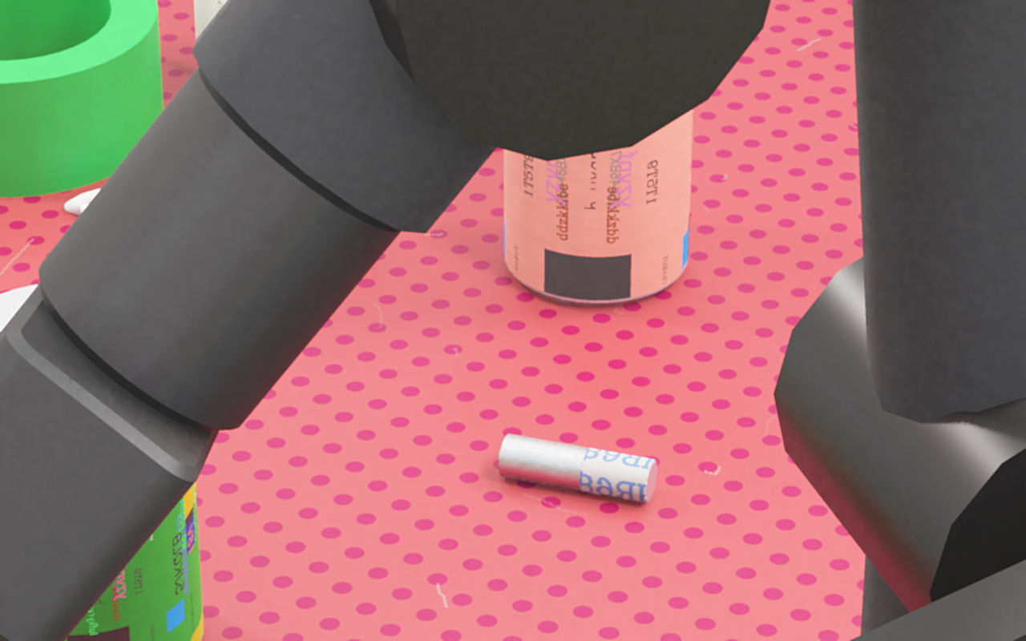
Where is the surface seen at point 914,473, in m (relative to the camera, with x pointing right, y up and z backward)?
(0.095, -0.036, -0.874)

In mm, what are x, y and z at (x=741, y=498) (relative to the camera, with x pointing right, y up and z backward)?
(74, -58, -1199)

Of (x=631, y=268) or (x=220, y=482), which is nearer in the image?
(x=220, y=482)

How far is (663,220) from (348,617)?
0.22 m

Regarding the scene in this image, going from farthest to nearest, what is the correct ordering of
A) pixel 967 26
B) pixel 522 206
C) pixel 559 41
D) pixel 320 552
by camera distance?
pixel 522 206 > pixel 320 552 > pixel 967 26 > pixel 559 41

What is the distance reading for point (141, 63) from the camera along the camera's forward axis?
4.502 feet

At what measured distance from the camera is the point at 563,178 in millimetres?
1270

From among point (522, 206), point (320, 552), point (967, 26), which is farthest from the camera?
point (522, 206)

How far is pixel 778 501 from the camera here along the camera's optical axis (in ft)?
3.93

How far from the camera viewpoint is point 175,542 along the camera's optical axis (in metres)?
1.09

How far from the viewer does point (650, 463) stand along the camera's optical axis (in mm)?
1190

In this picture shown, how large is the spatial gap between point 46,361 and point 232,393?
45mm

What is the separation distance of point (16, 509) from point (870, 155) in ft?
0.72

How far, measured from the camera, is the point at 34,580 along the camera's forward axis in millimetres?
773

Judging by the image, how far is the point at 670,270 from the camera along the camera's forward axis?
130.1 centimetres

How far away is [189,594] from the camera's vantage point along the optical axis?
1106 mm

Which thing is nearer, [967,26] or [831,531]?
[967,26]

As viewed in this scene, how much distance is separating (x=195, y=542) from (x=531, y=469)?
0.14 metres

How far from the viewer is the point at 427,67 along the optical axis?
0.74 m

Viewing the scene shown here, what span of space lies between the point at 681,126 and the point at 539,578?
194 mm

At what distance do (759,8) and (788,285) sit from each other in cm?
55.6

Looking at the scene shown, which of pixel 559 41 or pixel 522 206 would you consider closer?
pixel 559 41

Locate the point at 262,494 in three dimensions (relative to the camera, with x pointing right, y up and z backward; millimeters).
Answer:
(-82, -57, -1200)
